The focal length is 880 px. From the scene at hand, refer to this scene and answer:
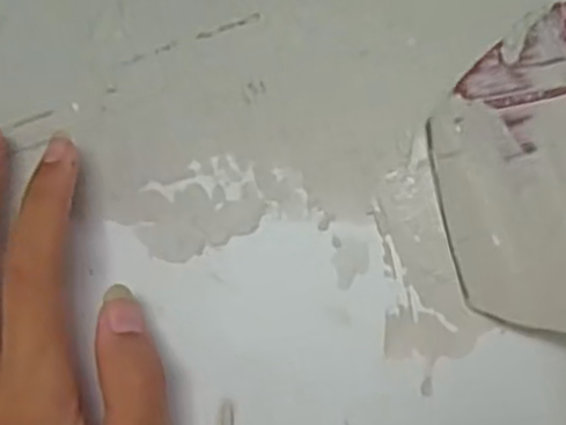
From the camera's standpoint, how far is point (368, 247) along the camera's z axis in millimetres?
291

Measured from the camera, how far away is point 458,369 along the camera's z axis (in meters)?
0.286

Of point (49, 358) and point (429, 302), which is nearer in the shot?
point (49, 358)

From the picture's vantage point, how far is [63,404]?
0.852 feet

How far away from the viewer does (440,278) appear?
289 millimetres

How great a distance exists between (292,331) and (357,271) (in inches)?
1.15

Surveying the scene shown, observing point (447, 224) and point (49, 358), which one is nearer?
point (49, 358)

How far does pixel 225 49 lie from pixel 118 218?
0.067 metres

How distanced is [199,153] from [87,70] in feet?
0.153

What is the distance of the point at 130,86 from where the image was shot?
0.298 meters

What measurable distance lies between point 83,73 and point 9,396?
10.8cm

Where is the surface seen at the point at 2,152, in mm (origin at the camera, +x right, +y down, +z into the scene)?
(-89, -19, 285)

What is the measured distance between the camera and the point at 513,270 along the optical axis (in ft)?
0.902

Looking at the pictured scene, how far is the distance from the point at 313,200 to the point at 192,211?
4.0cm

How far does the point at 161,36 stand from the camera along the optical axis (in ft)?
0.976

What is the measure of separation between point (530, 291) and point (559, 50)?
0.073 metres

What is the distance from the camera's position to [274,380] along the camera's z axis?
11.39 inches

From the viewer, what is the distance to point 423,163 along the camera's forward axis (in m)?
0.291

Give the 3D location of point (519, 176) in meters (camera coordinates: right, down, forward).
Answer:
(0.073, -0.011, 0.271)

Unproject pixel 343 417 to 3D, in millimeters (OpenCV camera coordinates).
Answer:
(20, 68, 288)

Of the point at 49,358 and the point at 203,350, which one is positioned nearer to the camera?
the point at 49,358
